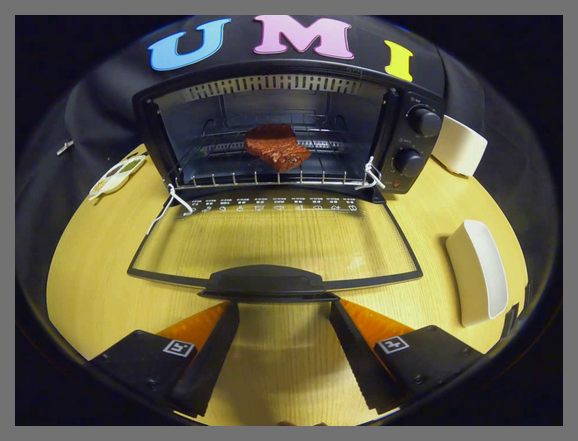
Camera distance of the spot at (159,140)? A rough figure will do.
153mm.

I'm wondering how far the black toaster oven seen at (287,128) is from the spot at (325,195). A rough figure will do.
110mm.

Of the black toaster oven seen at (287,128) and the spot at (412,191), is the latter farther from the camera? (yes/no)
Yes.

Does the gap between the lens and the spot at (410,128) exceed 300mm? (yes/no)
No.

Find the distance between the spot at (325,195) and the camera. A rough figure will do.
243mm.

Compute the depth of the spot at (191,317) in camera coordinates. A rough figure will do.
98mm.

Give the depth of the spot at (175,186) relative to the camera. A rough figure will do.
199mm.

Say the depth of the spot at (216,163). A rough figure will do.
255mm.

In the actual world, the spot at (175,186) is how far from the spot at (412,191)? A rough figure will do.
362mm.

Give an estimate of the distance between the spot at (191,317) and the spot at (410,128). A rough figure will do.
273mm.

